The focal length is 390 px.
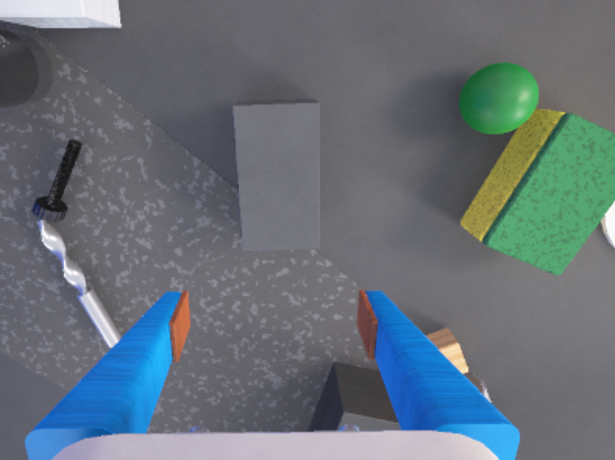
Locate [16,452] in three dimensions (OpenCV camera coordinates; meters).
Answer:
(-0.254, 0.194, 0.332)

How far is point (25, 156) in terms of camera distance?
0.24 m

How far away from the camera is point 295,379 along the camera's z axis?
321mm

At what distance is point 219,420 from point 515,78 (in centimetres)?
32.5

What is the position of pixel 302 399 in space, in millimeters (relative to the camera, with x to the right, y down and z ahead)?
(-6, 139, 329)

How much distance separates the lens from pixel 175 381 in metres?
0.31

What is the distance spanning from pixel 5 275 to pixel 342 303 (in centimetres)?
24.6

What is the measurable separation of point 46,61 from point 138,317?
7.23 inches

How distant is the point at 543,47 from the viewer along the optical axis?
0.24 metres

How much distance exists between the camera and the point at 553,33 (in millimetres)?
237

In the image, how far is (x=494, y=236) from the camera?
0.24m

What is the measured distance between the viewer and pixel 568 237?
0.25 meters

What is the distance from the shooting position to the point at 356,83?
0.782ft

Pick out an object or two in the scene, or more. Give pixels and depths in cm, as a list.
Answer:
- ball (498,99): 21.2 cm
- block (278,173): 22.1 cm
- bolt (55,203): 23.9 cm
- sponge (551,189): 23.5 cm

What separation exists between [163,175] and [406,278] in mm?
187
